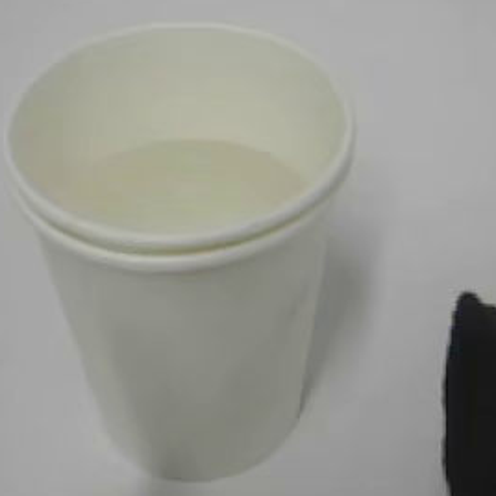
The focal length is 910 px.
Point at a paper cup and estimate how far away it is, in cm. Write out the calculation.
Location: (180, 154)
Endpoints: (118, 442), (203, 27)
Size in the image = sqrt((203 - 118)**2 + (442 - 27)**2) = 424 px
True size ~ 10.2 cm
Depth = focal length * true size / size in the image = 910 * 10.2 / 424 = 21.9 cm
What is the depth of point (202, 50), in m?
0.214
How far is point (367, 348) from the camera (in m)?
0.250
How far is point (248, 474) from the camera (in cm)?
22.2
